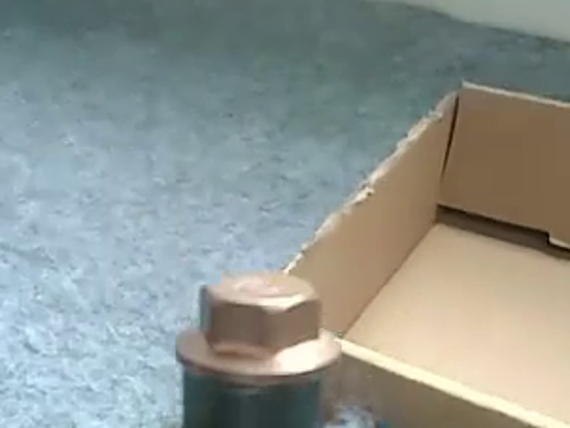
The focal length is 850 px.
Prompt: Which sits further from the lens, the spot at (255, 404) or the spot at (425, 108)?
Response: The spot at (425, 108) is the more distant one.

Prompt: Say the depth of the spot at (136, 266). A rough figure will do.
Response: 358 millimetres.

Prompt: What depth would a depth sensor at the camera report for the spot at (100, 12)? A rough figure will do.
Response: I'd say 590 millimetres.

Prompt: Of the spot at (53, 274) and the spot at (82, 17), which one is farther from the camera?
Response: The spot at (82, 17) is further.

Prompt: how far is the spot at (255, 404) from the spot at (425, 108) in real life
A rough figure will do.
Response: Roughly 357 millimetres.

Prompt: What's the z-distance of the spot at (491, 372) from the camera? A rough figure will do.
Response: Close to 287 millimetres.

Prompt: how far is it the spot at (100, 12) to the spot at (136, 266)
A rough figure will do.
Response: ~287 millimetres

